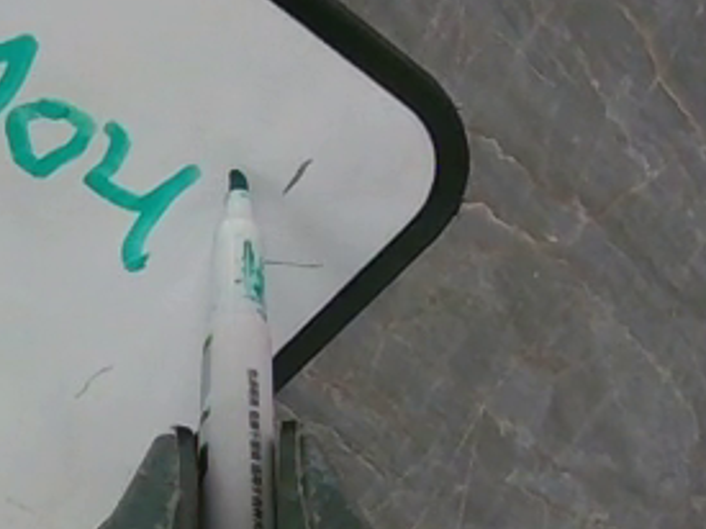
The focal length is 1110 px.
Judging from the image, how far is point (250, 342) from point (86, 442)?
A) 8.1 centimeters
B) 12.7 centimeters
A)
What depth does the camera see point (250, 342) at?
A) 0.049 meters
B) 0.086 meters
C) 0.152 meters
C)
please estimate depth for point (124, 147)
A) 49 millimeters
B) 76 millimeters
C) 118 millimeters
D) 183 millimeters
D)
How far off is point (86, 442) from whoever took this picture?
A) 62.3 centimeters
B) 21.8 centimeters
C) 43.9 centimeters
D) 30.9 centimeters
B)
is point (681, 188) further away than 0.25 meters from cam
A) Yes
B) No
A)
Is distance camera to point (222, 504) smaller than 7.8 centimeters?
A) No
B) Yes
A)
